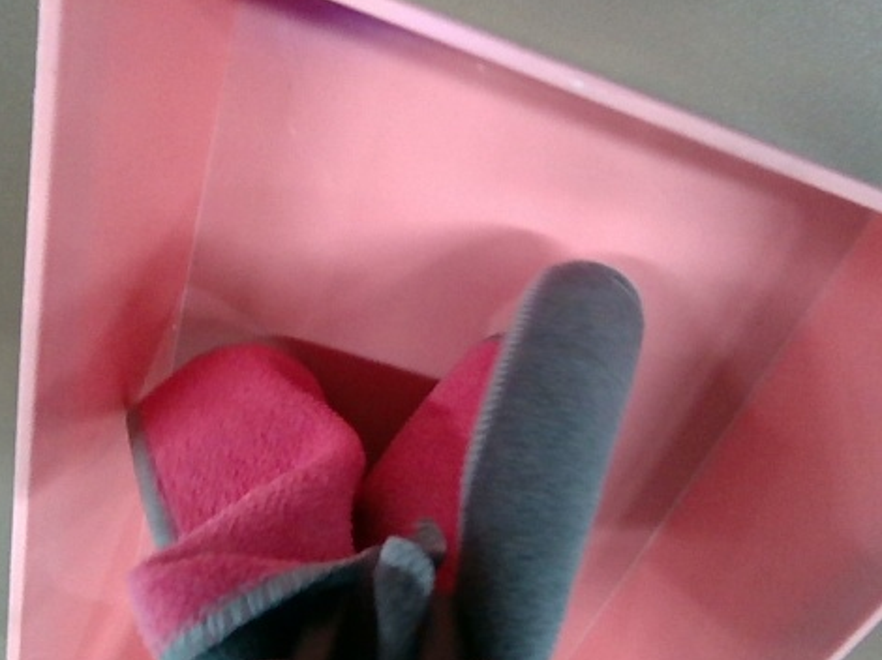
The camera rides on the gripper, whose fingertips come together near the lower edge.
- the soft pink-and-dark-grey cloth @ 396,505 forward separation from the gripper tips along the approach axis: 5.3 centimetres
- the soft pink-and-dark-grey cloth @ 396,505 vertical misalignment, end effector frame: up by 1.5 centimetres
